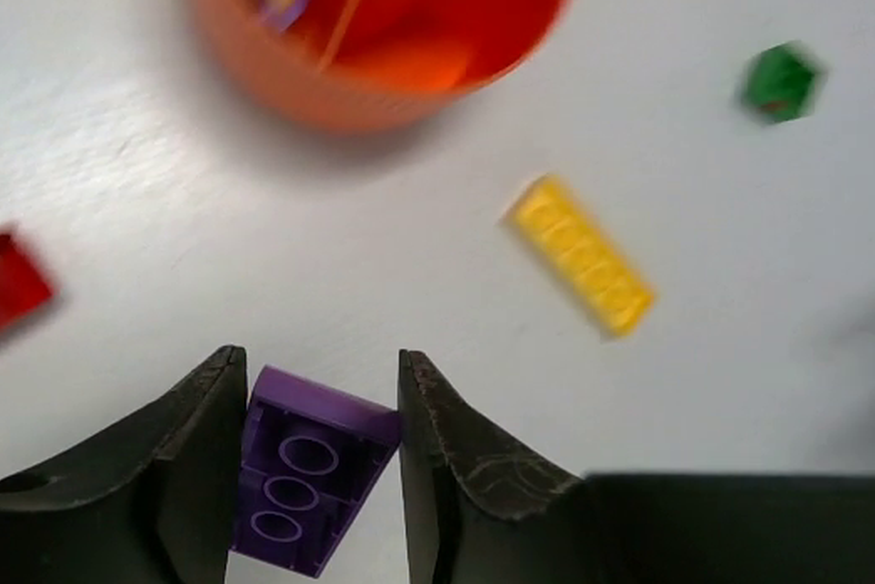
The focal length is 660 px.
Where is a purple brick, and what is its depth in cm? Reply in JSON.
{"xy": [319, 445], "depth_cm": 14.9}
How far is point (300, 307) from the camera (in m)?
0.317
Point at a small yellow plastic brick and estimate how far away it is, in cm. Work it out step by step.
Position in the image: (550, 219)
Edges: (562, 274), (605, 236)
Apparent span = sqrt((605 - 562)^2 + (274 - 236)^2) = 57 px
Real span: about 3.2 cm
Distance from the camera = focal length * real span / apparent span = 660 * 3.2 / 57 = 37.1 cm
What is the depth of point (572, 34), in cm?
35.8
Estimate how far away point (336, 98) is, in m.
0.244
